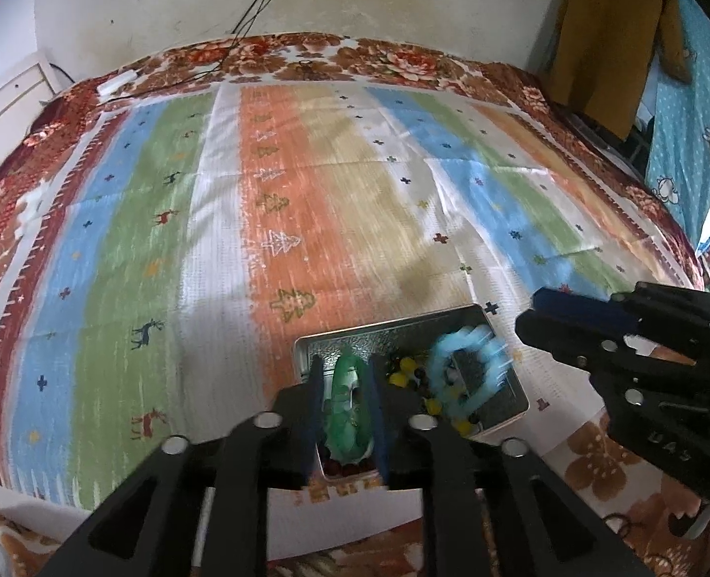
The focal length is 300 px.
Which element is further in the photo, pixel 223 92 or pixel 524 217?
pixel 223 92

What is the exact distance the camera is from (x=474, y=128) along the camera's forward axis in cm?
62.8

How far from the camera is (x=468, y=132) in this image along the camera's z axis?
59.9 centimetres

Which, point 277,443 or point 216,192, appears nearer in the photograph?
point 277,443

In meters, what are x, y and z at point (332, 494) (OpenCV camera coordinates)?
(-0.015, 0.148, 0.180)

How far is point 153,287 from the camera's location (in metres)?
0.25

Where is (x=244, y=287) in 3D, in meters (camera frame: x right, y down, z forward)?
(-0.105, -0.001, 0.275)

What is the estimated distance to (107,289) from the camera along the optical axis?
24.1cm

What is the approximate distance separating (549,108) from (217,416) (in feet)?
4.51

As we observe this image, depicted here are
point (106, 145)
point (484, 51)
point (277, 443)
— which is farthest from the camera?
point (484, 51)

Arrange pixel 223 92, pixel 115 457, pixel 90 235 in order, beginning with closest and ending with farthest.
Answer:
pixel 115 457
pixel 90 235
pixel 223 92

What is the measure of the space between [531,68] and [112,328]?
1.70 meters

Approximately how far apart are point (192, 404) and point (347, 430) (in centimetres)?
15.2

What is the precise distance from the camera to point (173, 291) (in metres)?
0.26

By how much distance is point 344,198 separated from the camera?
376mm

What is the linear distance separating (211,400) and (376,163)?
0.39m

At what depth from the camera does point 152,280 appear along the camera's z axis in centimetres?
25.8

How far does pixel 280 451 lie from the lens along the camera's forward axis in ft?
0.22

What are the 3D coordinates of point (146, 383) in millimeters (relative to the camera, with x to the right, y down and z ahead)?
(-173, 79, 199)

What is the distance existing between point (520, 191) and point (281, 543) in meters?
0.60

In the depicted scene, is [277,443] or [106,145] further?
[106,145]

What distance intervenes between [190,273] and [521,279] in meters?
0.38

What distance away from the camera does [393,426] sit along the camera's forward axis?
0.252 ft
